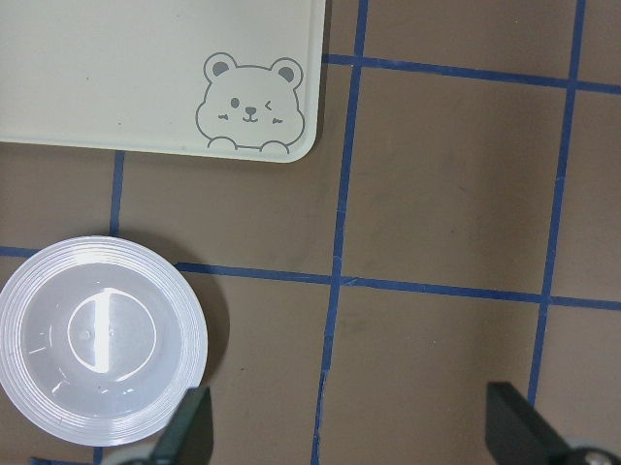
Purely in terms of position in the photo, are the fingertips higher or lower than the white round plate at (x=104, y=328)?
lower
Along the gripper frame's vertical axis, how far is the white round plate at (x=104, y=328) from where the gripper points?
down by 0.085 m
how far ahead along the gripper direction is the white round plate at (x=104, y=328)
0.327 m
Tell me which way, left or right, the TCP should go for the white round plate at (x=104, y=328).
left
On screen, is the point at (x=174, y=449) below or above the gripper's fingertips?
below
